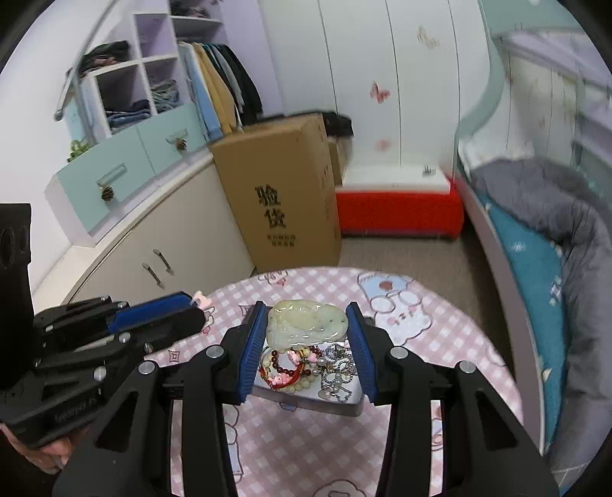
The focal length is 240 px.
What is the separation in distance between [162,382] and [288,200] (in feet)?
3.14

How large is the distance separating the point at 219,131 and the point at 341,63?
2.690 feet

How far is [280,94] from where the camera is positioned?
1.23 meters

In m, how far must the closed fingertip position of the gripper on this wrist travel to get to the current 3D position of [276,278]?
0.26

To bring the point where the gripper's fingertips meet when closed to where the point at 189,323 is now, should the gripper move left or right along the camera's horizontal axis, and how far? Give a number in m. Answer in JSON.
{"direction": "left", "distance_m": 0.065}

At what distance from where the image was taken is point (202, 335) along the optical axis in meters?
0.32

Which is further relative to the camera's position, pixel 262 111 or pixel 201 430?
pixel 262 111

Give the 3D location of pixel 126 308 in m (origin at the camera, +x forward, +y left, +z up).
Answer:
(0.113, 0.112, -0.037)

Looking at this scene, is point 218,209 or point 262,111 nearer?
point 218,209

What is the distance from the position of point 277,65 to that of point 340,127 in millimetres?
605

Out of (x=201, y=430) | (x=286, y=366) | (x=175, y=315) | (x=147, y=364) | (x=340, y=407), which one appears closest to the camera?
(x=201, y=430)

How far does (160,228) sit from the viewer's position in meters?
0.72

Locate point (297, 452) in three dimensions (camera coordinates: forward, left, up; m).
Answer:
(0.180, 0.009, -0.214)

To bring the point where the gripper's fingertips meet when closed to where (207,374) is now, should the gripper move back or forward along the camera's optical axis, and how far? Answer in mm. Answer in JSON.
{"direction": "back", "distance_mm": 65}

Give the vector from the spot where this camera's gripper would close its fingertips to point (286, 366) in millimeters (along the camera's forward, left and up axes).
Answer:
(131, 24, -105)

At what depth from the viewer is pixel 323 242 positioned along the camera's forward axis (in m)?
1.11

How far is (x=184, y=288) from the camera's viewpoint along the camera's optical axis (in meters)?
0.85

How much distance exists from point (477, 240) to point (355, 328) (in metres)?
1.61

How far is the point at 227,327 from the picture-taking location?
1.076 feet

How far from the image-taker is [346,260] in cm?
137.9

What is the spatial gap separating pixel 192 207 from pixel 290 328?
0.90 metres

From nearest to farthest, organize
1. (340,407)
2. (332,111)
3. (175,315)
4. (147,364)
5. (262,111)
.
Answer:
1. (147,364)
2. (175,315)
3. (340,407)
4. (332,111)
5. (262,111)

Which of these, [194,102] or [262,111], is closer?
[194,102]

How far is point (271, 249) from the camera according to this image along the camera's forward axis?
1205 millimetres

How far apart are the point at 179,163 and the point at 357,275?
92.3cm

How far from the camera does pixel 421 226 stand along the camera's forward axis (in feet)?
4.17

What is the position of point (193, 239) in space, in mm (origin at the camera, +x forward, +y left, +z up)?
(890, 457, 39)
